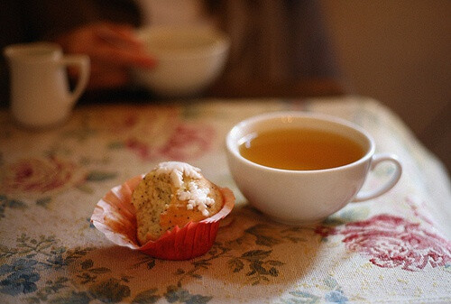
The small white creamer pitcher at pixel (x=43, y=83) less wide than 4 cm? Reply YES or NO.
NO.
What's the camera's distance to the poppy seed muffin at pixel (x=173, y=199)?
Approx. 47.7 cm.
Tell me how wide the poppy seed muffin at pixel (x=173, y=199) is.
Approx. 5.6 cm.
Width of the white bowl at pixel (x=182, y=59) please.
Approx. 10.5 cm.
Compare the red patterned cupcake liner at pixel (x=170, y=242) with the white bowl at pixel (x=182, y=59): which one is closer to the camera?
The red patterned cupcake liner.
